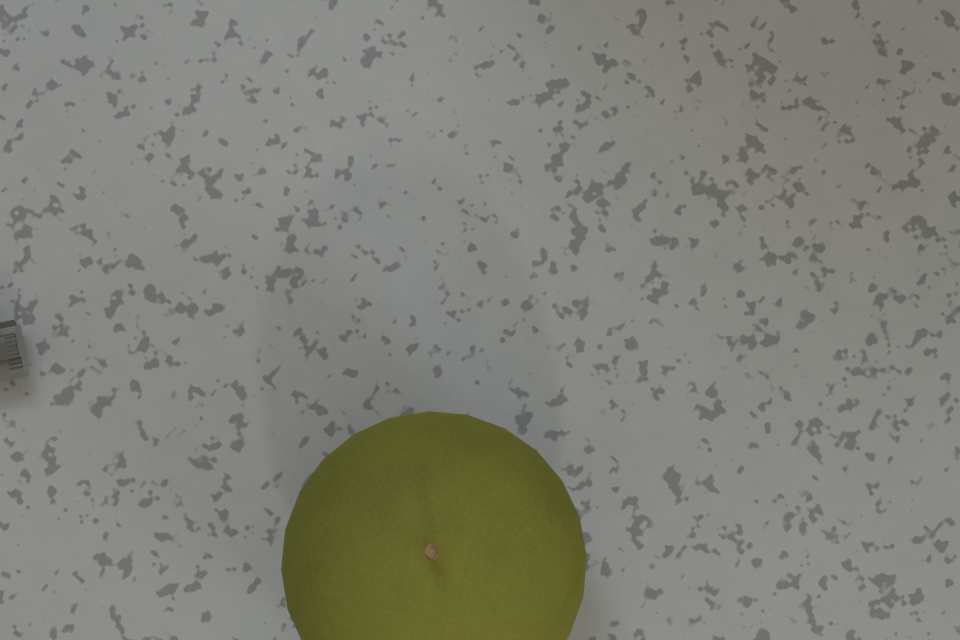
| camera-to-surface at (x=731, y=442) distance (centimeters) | 49 |
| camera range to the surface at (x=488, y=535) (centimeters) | 43 |
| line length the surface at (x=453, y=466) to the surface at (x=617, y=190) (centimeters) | 9 |
